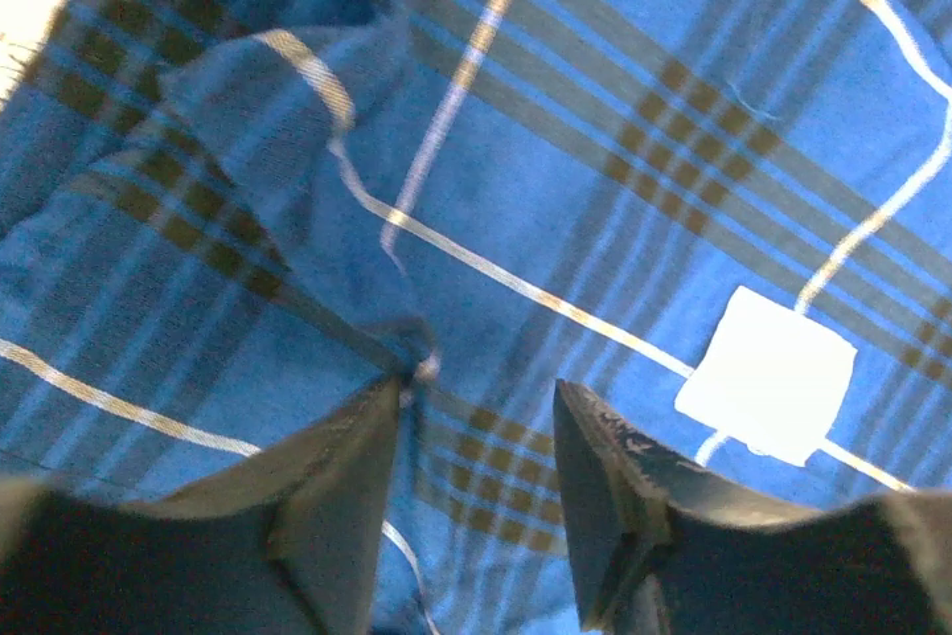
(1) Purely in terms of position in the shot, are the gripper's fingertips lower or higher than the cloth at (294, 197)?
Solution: Lower
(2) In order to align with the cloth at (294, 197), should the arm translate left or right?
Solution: Left
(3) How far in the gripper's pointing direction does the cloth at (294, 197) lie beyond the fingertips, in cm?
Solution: About 2.1 centimetres
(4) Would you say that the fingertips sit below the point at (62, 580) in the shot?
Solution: No
